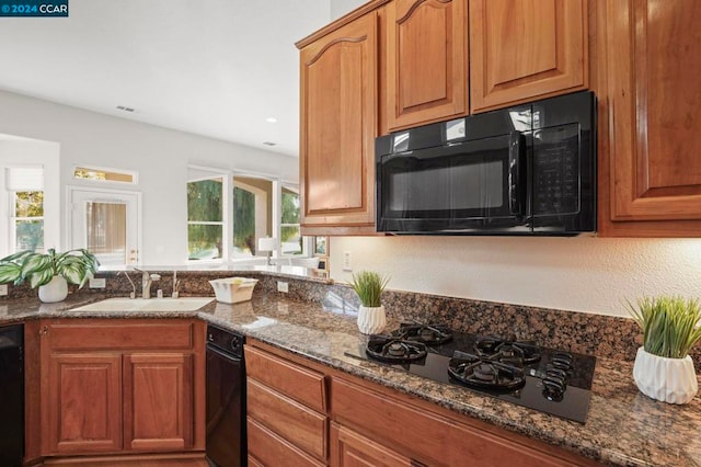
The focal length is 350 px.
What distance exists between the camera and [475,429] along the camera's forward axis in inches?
37.2

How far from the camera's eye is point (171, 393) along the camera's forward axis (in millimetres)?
2002

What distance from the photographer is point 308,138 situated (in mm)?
1839

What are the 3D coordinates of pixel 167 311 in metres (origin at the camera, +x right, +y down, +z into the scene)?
(-1.05, 0.45, 2.01)

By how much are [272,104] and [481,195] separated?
3764mm

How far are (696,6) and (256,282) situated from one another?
7.94 feet

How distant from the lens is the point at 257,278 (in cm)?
264

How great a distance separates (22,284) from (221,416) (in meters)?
1.86

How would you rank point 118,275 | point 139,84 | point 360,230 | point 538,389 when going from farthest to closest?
point 139,84 > point 118,275 > point 360,230 > point 538,389

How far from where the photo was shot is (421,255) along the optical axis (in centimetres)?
177

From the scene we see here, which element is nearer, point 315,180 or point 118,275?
point 315,180

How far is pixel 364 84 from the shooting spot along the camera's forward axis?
5.21 ft

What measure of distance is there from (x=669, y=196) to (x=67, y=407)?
290 centimetres

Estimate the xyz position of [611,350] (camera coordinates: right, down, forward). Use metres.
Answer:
(0.92, 0.41, 1.24)

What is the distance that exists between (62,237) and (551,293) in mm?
5245

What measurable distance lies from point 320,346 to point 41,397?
1837 millimetres

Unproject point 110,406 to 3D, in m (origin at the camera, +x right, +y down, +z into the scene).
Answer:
(-1.37, 0.99, 2.01)

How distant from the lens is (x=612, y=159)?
39.1 inches

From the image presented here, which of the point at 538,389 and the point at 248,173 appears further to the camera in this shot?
the point at 248,173

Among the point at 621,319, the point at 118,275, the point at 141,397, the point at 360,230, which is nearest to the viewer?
the point at 621,319

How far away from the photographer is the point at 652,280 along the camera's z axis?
119 cm

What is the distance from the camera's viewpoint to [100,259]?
473 cm

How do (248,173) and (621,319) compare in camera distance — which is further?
(248,173)
